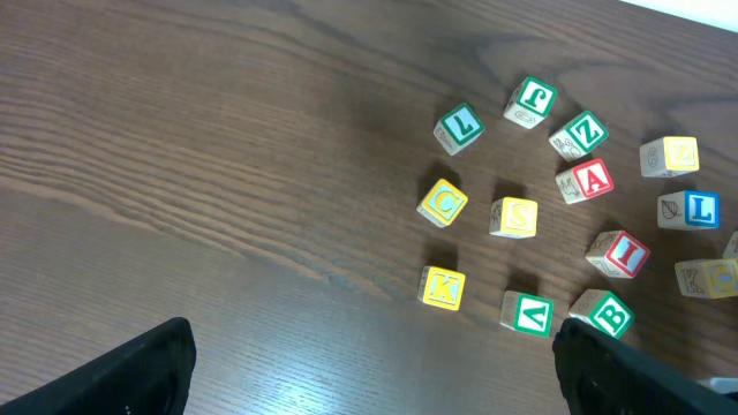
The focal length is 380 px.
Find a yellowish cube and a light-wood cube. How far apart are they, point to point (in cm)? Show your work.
Yellowish cube: at (442, 205), depth ~ 31.4 cm
Light-wood cube: at (670, 155), depth ~ 32.6 cm
Difference in the image plane ~ 20.9 cm
Depth difference = 32.6 - 31.4 = 1.2 cm
Total distance = sqrt(difference in the image plane**2 + depth difference**2) = sqrt(20.9**2 + 1.2**2) = 20.9 cm
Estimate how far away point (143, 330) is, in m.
0.321
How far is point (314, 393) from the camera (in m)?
0.318
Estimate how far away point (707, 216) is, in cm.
31.8
